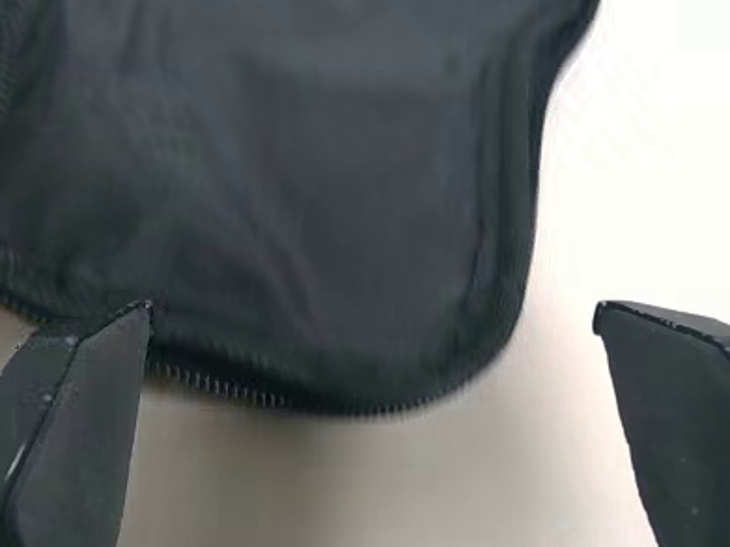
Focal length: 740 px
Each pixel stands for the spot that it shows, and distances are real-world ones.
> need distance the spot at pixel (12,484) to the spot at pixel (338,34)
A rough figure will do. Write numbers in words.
one hundred forty-eight millimetres
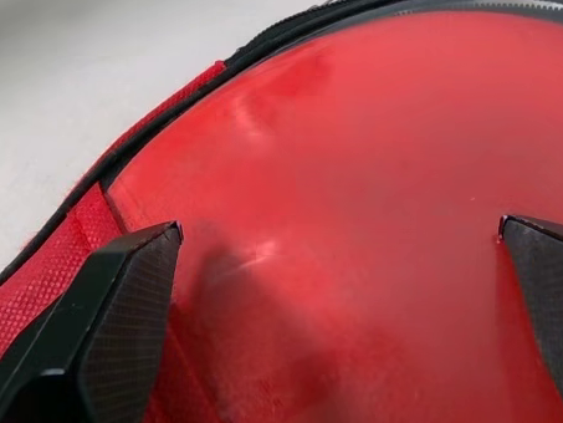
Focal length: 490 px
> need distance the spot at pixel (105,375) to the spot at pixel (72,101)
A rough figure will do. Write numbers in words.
one hundred fifty-four millimetres
